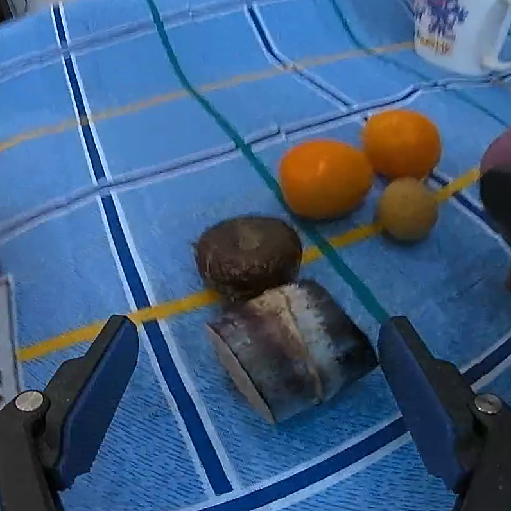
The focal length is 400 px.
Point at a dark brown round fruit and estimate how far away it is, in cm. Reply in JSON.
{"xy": [248, 252], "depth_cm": 13.7}
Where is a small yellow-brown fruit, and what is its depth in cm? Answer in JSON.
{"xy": [407, 207], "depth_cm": 15.3}
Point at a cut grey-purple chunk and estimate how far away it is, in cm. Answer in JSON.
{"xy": [293, 366], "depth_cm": 9.6}
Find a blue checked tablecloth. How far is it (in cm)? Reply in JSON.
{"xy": [155, 159], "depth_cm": 20.9}
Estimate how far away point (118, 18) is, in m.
0.276
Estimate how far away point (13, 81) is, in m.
0.252
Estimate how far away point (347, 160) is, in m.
0.163
